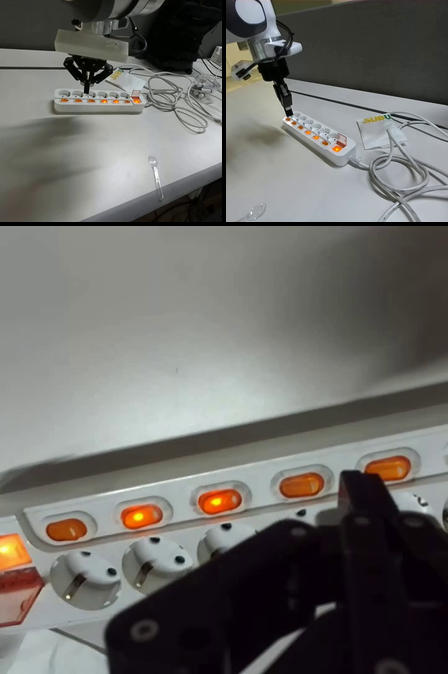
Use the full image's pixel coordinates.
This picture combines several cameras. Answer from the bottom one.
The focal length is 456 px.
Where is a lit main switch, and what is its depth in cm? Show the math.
Location: (6, 553)
Edges: (1, 535), (11, 568)
Apparent size = √((11 - 1)² + (568 - 535)²) = 34 px
Real size ≈ 1.9 cm
Distance = focal length · real size / apparent size = 456 · 1.9 / 34 = 25.5 cm
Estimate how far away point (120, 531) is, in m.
0.240
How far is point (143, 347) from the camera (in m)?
0.237
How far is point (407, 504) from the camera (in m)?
0.232
